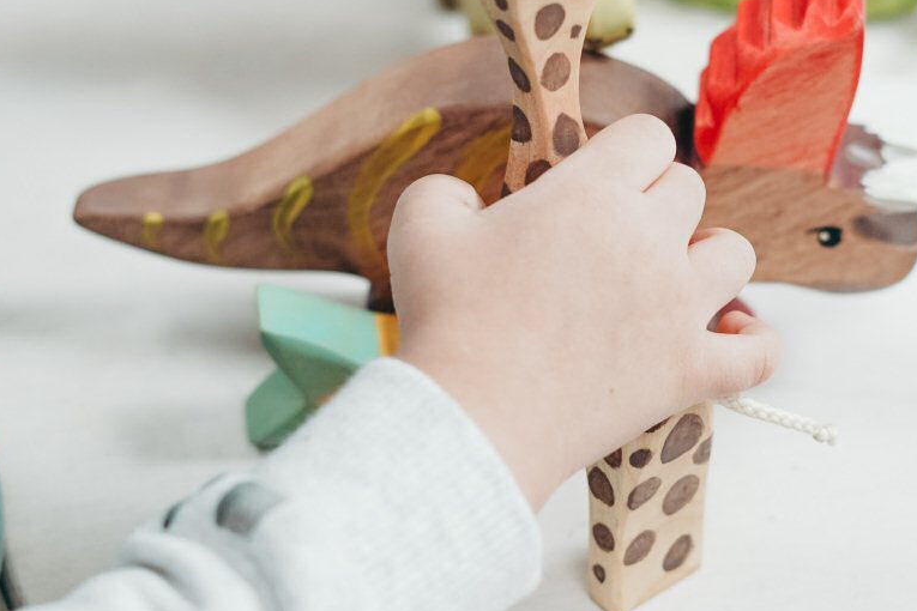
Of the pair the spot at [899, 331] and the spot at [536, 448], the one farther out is the spot at [899, 331].
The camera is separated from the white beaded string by 459 mm.
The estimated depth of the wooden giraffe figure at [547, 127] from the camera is 439 mm.
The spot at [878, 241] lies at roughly 501 mm from the camera.
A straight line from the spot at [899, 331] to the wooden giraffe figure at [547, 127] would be 134 mm long.
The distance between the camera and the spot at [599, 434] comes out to 422 mm.
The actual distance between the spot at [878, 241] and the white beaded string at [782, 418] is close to 57 mm.
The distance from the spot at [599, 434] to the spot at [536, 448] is 13 mm.
